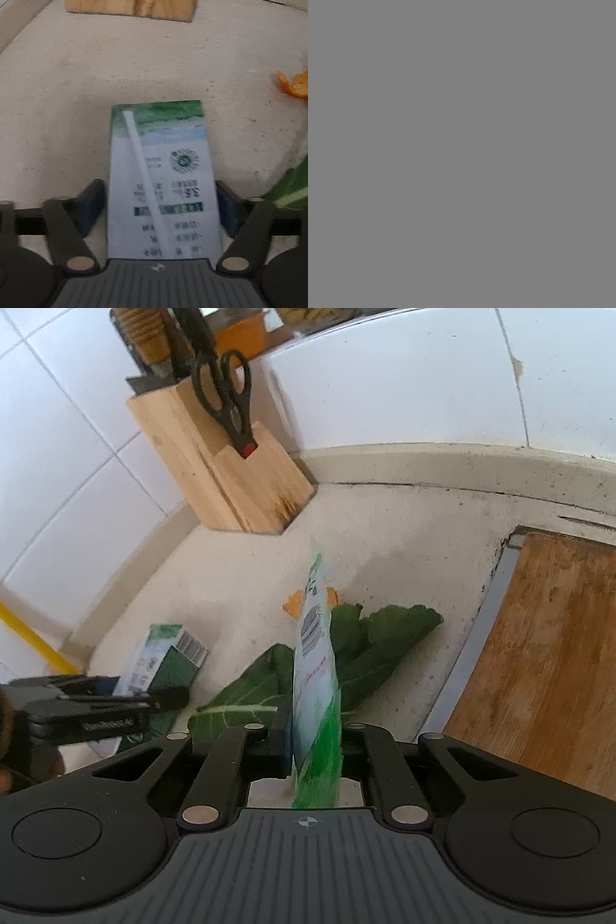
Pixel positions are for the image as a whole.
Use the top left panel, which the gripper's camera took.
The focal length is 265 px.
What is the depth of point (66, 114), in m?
0.21
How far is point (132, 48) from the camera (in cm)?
25.0
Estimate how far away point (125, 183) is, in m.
0.12
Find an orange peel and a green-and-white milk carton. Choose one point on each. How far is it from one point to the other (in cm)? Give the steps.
Orange peel: pixel (302, 84), depth ≈ 19.9 cm
Green-and-white milk carton: pixel (163, 180), depth ≈ 12.3 cm
Difference in the image plane ≈ 13.5 cm
Depth difference = 19.9 - 12.3 = 7.6 cm
Straight-line distance = sqrt(difference in the image plane^2 + depth difference^2) = sqrt(13.5^2 + 7.6^2) = 15.5 cm
